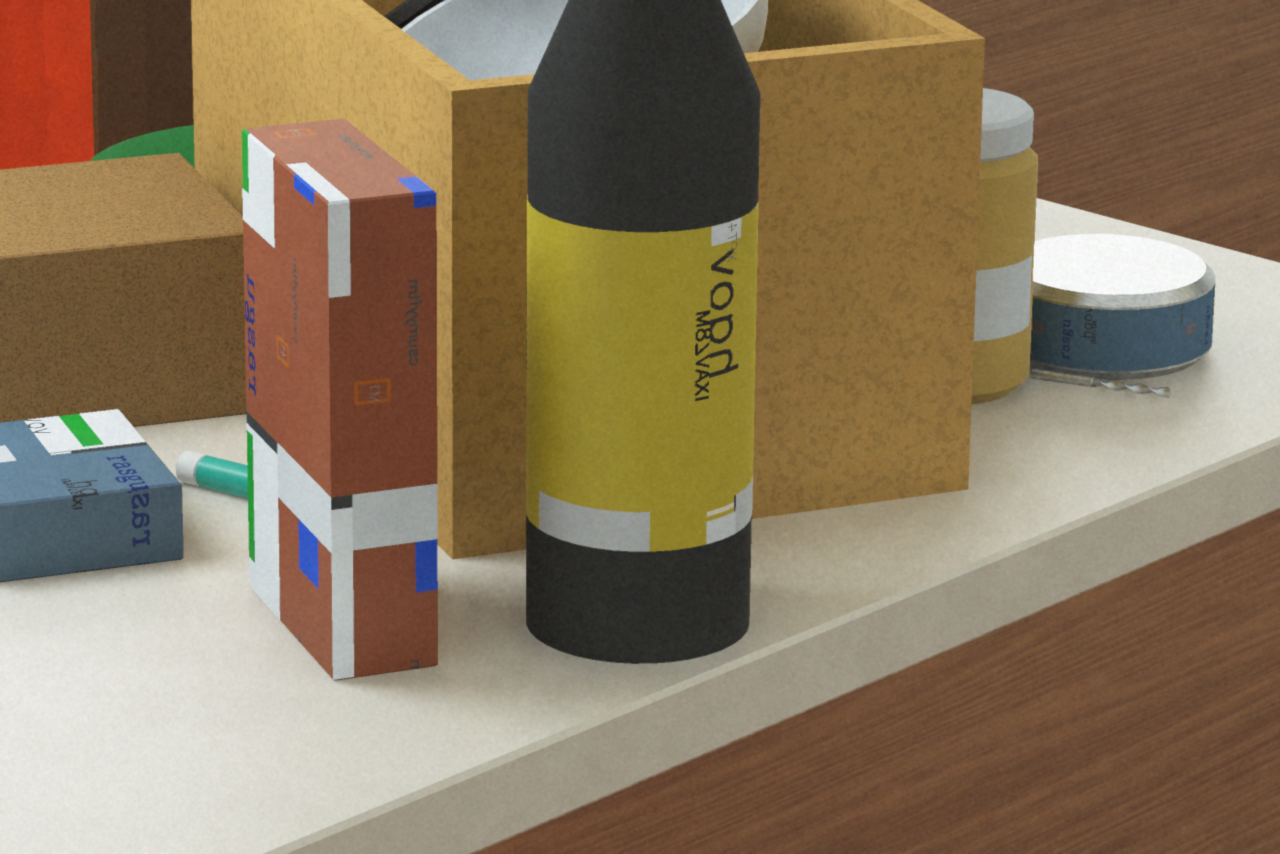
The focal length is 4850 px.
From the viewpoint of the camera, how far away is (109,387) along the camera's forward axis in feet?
5.947

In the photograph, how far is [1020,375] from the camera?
186.1 cm

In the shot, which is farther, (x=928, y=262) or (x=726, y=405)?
(x=928, y=262)

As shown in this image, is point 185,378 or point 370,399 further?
point 185,378

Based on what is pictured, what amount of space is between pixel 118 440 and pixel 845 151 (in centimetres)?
27.7

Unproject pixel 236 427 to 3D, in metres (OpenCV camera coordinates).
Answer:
(-0.152, 0.000, 1.823)

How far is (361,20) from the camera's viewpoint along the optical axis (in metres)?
1.725

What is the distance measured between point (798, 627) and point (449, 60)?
0.990ft

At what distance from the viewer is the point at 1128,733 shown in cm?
372.1

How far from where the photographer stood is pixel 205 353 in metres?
1.822

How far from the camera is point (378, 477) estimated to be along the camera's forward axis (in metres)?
1.575

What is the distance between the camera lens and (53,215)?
182.9 centimetres

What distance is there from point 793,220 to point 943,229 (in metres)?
0.059

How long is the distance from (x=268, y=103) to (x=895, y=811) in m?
1.820

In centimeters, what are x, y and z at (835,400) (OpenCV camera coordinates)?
(7.0, -0.9, 173.6)

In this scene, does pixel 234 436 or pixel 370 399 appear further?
pixel 234 436

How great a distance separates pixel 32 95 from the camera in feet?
9.912

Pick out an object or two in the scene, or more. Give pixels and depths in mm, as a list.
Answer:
- box (341, 395): 1561 mm
